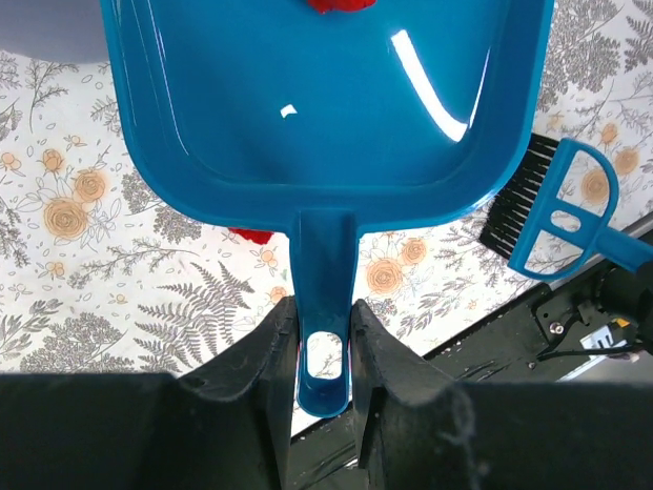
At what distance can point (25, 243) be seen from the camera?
1.305ft

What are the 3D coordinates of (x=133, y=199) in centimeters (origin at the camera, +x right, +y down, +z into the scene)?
(-18.9, -4.5, 40.1)

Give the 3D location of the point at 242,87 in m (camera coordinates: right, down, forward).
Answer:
(-0.026, -0.050, 0.129)

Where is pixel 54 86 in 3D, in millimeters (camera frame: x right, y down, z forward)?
(-248, -144, 373)

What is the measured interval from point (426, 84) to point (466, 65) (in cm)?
1.3

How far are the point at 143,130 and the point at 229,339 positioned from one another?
1.157 feet

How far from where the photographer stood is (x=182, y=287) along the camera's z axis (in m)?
0.424

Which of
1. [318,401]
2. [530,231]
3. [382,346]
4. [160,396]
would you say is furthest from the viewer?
[530,231]

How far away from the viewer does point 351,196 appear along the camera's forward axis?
0.134m

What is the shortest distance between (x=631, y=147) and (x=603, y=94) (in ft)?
0.231

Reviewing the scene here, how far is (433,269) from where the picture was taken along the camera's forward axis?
1.483ft

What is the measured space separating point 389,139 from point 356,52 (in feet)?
0.094

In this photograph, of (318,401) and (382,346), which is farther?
(318,401)

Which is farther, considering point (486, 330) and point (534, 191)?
point (486, 330)

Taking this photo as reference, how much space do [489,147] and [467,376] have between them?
42.2cm

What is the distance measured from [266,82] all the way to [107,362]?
0.409 m

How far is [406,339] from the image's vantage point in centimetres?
46.5

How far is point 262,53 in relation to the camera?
12.7 cm

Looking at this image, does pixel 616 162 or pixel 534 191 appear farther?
pixel 616 162

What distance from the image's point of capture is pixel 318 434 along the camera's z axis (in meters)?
0.477

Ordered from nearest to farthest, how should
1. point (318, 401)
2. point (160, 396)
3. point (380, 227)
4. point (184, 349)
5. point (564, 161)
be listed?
point (160, 396)
point (380, 227)
point (318, 401)
point (564, 161)
point (184, 349)

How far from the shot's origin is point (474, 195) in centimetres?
12.2

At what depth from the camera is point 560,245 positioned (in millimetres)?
464
